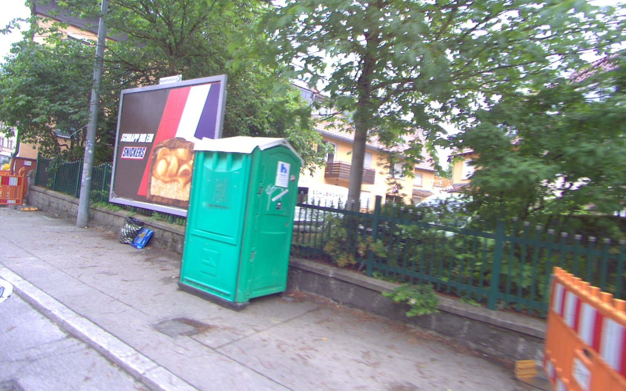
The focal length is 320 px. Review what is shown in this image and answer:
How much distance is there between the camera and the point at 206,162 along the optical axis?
445 centimetres

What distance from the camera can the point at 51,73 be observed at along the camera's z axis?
863 centimetres

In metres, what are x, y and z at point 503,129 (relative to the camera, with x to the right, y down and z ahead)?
(1.98, -0.75, 3.38)

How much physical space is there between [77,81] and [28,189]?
14.1ft

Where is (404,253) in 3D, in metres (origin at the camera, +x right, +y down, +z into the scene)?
(1.44, 0.76, 5.13)

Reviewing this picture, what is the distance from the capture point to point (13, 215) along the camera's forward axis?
30.6 feet

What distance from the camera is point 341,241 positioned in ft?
16.4

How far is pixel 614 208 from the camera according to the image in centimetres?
296

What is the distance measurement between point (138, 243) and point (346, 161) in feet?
56.6

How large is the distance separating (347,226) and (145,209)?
16.4ft

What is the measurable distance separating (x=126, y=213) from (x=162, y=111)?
2586 millimetres

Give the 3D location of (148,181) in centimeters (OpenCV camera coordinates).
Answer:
(-381, -52, 740)

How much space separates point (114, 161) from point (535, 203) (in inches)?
350

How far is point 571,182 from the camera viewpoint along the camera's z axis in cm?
379

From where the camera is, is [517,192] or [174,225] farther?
[174,225]

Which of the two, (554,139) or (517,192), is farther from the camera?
(554,139)

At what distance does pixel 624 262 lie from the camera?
10.4ft

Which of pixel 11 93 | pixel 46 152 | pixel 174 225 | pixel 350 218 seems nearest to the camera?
pixel 350 218

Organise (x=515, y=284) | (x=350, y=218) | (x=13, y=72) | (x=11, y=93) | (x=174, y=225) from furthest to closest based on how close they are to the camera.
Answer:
(x=13, y=72) > (x=11, y=93) > (x=174, y=225) > (x=350, y=218) > (x=515, y=284)

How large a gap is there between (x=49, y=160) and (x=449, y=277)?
1254 cm

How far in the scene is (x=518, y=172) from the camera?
3.21m

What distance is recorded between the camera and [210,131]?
636cm

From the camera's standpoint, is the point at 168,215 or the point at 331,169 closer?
the point at 168,215
